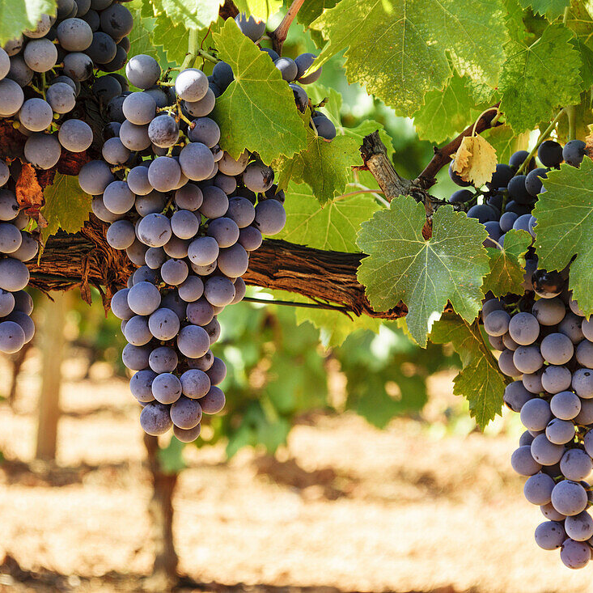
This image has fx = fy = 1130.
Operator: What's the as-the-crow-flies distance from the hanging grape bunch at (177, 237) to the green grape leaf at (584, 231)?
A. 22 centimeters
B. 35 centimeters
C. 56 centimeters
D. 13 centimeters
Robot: A
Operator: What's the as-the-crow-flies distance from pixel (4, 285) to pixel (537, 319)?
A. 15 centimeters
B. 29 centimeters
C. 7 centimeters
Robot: B
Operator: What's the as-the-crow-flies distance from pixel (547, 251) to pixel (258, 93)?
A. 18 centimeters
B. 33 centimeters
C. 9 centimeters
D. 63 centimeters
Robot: A
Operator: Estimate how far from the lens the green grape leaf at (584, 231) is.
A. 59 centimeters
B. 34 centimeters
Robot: A
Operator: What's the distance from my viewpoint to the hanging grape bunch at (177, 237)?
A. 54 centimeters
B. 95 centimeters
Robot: A
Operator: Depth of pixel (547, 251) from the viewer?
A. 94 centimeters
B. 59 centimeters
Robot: B
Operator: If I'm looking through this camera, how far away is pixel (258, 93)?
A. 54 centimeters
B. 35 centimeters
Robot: A
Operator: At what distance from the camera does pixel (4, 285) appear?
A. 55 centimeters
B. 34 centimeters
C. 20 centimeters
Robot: A
